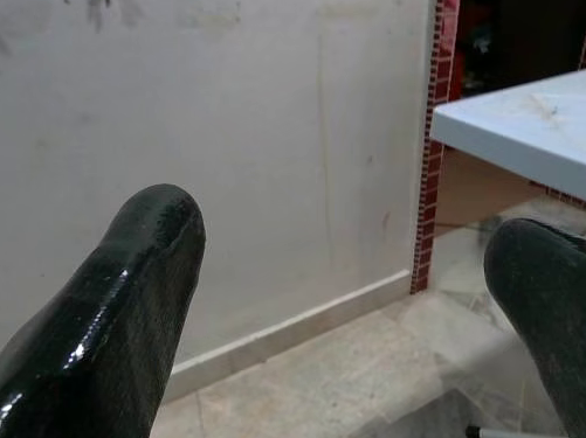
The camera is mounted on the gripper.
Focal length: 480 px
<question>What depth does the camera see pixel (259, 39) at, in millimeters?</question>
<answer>That's 874 mm.</answer>
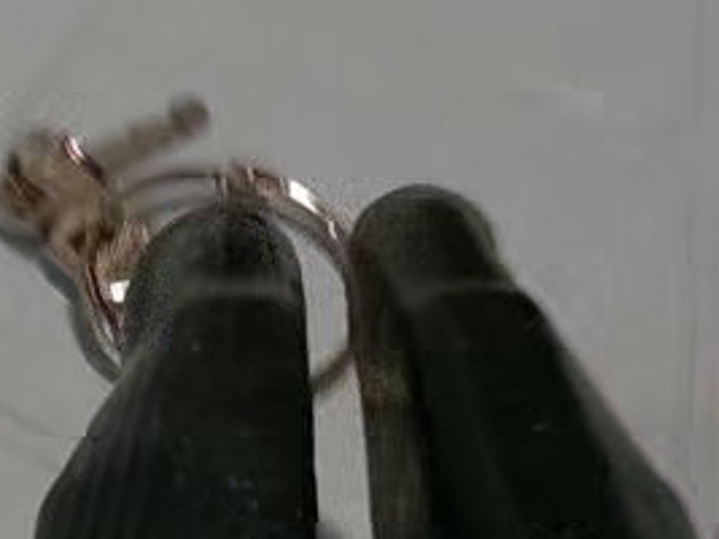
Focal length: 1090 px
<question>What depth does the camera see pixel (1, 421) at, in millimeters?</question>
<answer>That's 131 mm.</answer>
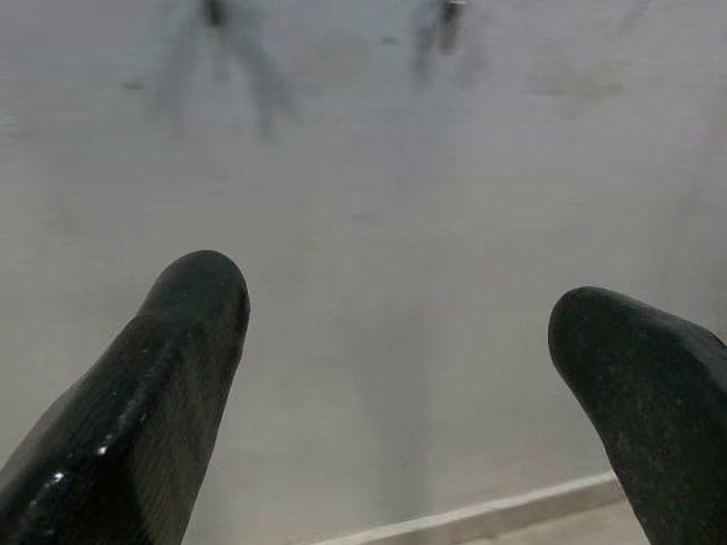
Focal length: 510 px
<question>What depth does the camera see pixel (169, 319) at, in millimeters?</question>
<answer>That's 74 mm.</answer>
